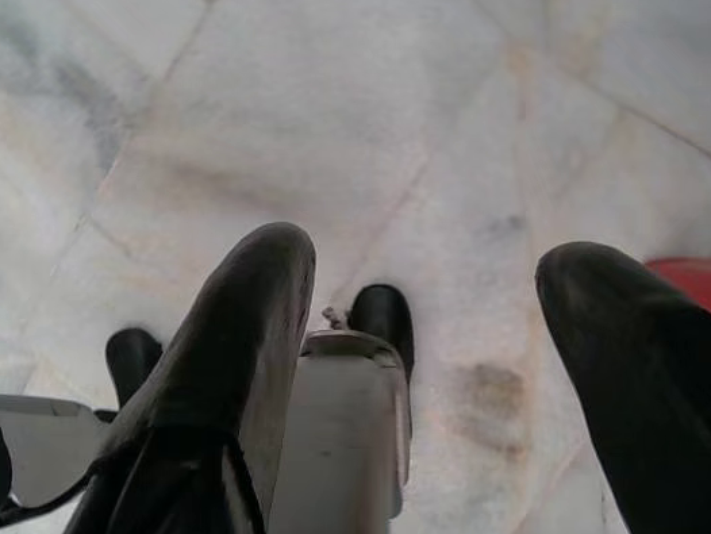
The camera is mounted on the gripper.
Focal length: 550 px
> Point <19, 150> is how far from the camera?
26.5 in
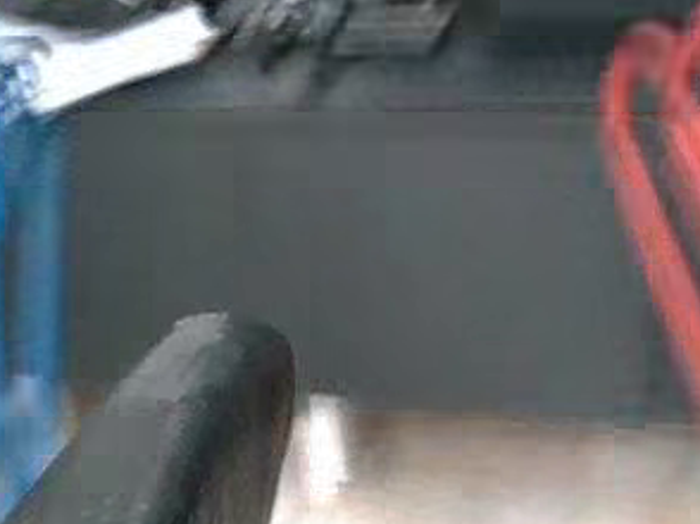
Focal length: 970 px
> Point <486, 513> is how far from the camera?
43.1 in
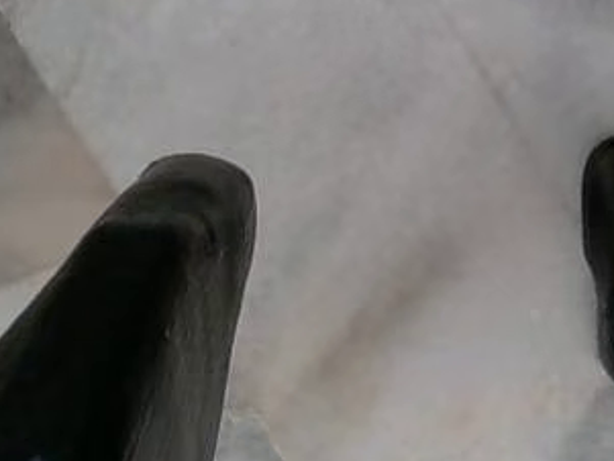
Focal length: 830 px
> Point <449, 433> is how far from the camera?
26.5 in
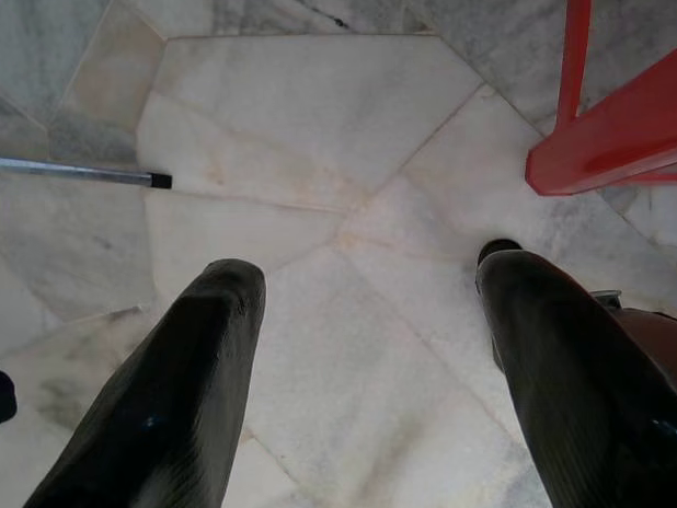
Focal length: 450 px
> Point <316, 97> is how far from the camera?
25.5 in
